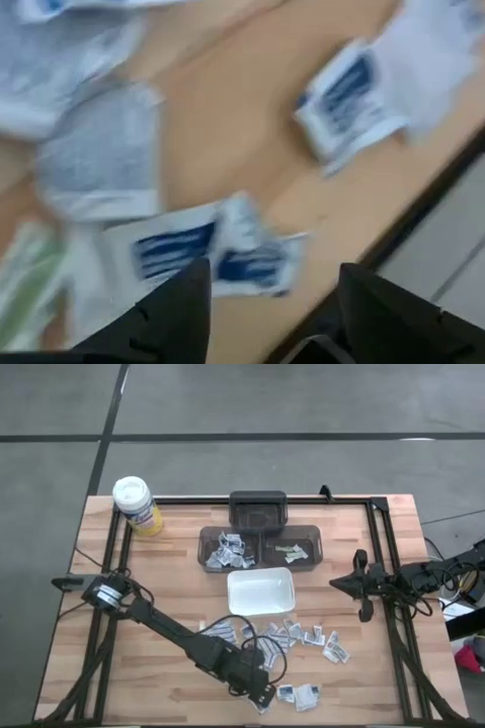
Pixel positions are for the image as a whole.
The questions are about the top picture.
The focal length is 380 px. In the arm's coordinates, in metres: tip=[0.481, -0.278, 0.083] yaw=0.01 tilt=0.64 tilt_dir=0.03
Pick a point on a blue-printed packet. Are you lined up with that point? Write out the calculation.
Blue-printed packet: at (201, 245)
Where the gripper would land, going straight down: (201, 230)
Offset right in the picture ≈ 0.000 m
Offset up in the picture ≈ -0.006 m
Picture right, in the arm's axes = (cos(yaw), sin(yaw)) = (cos(0.01), sin(0.01)) = (1.000, 0.010)
Picture up, in the arm's axes = (-sin(yaw), cos(yaw)) = (-0.010, 1.000)
Move = offset right × picture right + offset up × picture up = 0.000 × (1.000, 0.010) + (-0.006) × (-0.010, 1.000) = (0.000, -0.006) m
Target = tip + move = (0.481, -0.278) + (0.000, -0.006) = (0.481, -0.284) m
Length of the move = √(0.000² + (-0.006)²) = 0.006 m
Lined up (within 0.02 m)? 0.006 < 0.02, so yes
